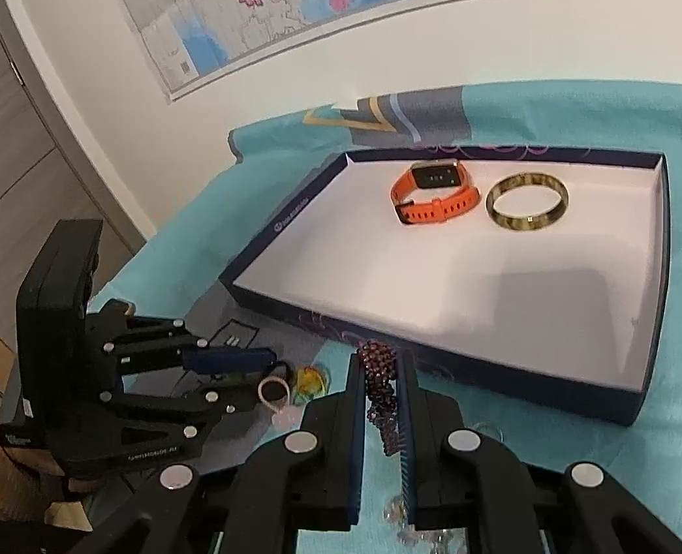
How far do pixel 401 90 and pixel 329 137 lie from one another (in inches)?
5.08

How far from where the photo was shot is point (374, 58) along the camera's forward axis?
41.6cm

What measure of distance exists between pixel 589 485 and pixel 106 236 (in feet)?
5.168

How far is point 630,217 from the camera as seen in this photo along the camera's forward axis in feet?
0.699

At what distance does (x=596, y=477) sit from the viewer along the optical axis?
0.197ft

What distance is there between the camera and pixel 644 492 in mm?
111

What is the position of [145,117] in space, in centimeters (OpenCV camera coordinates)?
(-49.4, -38.8, 85.6)

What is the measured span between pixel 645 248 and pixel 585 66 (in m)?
0.201

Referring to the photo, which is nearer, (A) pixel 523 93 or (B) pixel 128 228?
(A) pixel 523 93

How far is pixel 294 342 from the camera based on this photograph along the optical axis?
0.895 feet

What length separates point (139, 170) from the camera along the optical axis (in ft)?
3.673

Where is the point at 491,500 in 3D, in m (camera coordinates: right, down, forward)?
(0.026, 0.040, 0.060)

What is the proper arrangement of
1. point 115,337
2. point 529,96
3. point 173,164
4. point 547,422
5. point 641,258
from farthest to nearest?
point 173,164, point 529,96, point 115,337, point 641,258, point 547,422

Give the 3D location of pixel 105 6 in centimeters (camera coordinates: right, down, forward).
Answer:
(-54.0, -58.3, 61.8)

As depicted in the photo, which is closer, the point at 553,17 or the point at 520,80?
the point at 553,17

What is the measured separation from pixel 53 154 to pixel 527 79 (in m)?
1.462

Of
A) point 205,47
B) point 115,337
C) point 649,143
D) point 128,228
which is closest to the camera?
point 115,337

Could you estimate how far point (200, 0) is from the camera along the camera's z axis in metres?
0.483

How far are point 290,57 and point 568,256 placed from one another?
1.453 feet

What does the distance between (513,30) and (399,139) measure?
19.5cm

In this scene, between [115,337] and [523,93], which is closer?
[115,337]

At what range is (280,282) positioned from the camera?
323mm

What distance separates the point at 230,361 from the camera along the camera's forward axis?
0.246m
